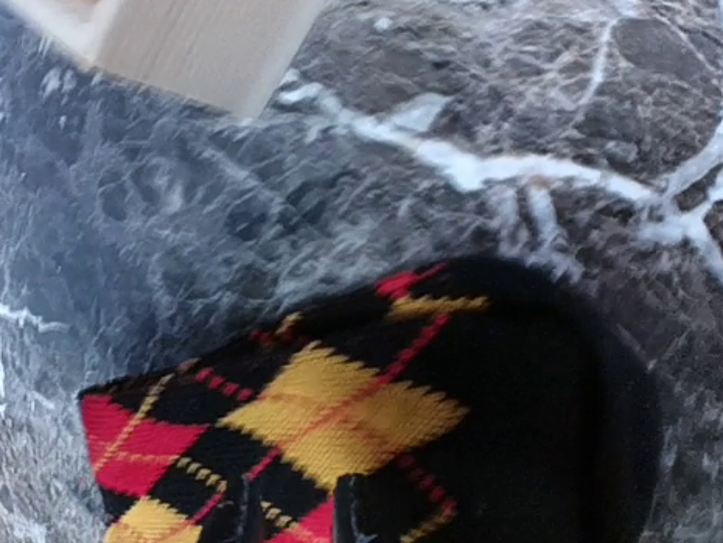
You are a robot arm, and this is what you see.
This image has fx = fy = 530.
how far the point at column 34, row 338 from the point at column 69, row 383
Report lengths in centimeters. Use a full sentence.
The distance from the point at column 34, row 338 to the point at column 69, row 383 is 3 cm.
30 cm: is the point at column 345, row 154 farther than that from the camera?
Nope
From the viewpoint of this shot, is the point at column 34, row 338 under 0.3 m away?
Yep
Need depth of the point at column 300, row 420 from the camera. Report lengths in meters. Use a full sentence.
From where the picture was taken, the point at column 300, row 420 is about 0.11 m away.
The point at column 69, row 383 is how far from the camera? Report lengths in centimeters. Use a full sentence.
Along the camera's viewing axis, the point at column 69, row 383 is 17 cm out.
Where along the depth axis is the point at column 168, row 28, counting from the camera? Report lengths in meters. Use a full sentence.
The z-distance from the camera to the point at column 168, row 28 is 0.09 m.
